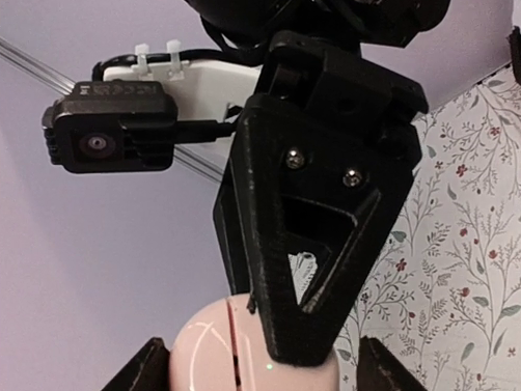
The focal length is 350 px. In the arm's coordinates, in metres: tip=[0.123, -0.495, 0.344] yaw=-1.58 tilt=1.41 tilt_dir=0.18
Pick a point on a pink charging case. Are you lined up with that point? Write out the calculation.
Pink charging case: pixel (228, 386)
Spot straight below the gripper: (264, 355)
Offset right in the picture: about -0.002 m
Offset up in the picture: about -0.011 m
Picture right, in the arm's axes = (cos(yaw), sin(yaw)) = (cos(-1.58), sin(-1.58)) = (-0.009, -1.000)
Picture up, in the arm's axes = (-sin(yaw), cos(yaw)) = (1.000, -0.009)
Move = offset right * picture right + offset up * picture up = -0.002 * (-0.009, -1.000) + (-0.011) * (1.000, -0.009) = (-0.011, 0.002) m
Target = tip + move = (0.123, -0.495) + (-0.011, 0.002) = (0.112, -0.493) m
Distance to move = sqrt((-0.011)^2 + 0.002^2) = 0.011 m
Lined up (within 0.02 m)? 0.011 < 0.02, so yes
